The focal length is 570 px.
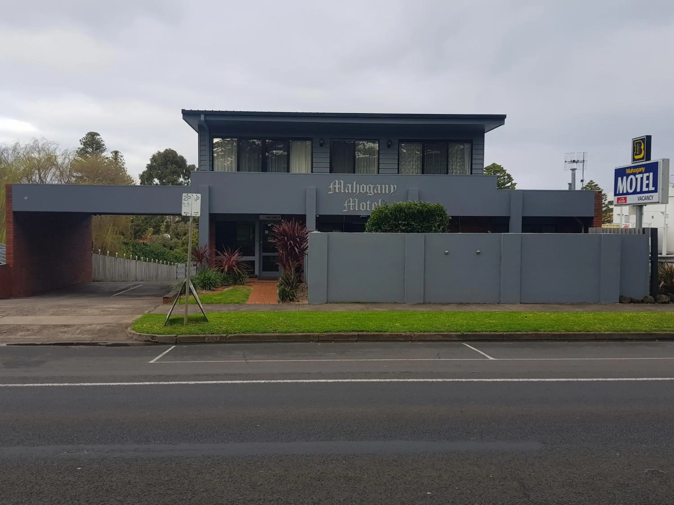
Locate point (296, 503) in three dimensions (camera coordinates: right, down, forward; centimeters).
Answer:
(-31, 191, 434)

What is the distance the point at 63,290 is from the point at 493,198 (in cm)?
1826

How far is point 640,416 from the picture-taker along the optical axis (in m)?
6.58

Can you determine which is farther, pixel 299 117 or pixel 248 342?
pixel 299 117

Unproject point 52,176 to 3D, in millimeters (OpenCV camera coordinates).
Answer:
(-17377, -4658, 34938)

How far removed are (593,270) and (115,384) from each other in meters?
14.2

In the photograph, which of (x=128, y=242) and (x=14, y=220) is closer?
(x=14, y=220)

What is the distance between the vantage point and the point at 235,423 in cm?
630

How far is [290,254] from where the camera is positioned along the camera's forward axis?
59.6 ft

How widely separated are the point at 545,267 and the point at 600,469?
12.8m

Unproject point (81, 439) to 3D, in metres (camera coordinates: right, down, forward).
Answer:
(-2.56, 1.88, 5.75)

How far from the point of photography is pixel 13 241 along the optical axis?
2061 cm

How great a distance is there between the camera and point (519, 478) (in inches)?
190

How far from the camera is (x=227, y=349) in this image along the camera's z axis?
1112 cm

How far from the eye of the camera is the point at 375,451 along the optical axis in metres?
5.45

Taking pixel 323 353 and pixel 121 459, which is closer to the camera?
pixel 121 459

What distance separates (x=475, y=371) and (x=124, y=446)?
557cm

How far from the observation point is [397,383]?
8.31 meters

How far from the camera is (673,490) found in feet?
15.1

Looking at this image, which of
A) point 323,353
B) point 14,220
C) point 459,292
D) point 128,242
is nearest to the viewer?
point 323,353

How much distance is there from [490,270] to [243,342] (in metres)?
8.44

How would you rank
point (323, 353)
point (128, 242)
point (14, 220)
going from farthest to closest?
point (128, 242), point (14, 220), point (323, 353)

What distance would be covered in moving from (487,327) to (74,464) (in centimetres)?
947
